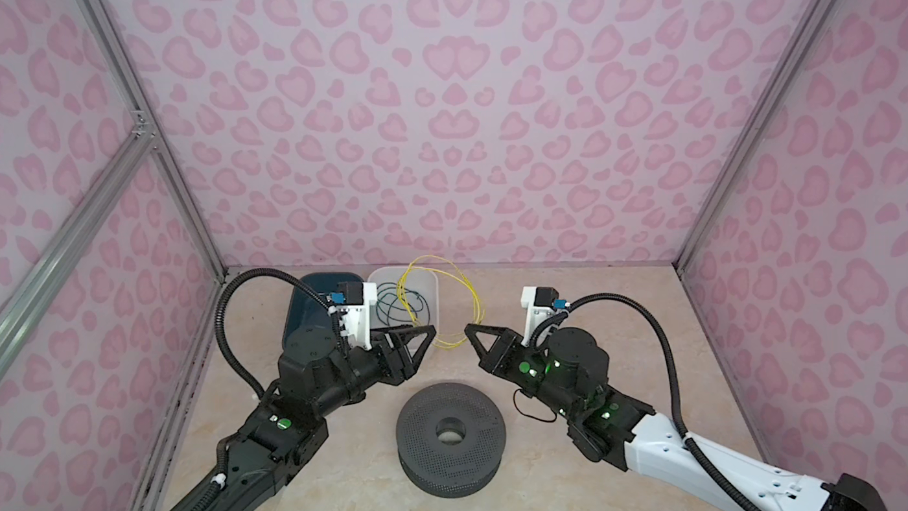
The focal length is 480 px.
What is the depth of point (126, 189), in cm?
94.8
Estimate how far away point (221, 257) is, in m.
1.24
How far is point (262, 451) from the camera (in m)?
0.53
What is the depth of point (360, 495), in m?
0.87
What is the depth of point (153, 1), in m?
0.81
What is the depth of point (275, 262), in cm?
125.2
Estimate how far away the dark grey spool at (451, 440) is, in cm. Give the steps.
Actual span ≈ 20.1 cm
Endpoints: (395, 440), (507, 440)
Span in the image = 507 − 395 = 112 px
Depth = focal length × actual span / span in the image = 480 × 20.1 / 112 = 86.1 cm
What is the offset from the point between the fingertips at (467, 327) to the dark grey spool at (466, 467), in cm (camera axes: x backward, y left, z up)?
-7.7, -0.4, -24.5
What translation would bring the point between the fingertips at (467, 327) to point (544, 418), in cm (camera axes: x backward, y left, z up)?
7.0, -10.3, -12.7
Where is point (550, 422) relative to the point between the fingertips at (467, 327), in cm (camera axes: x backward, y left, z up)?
7.2, -11.1, -13.2
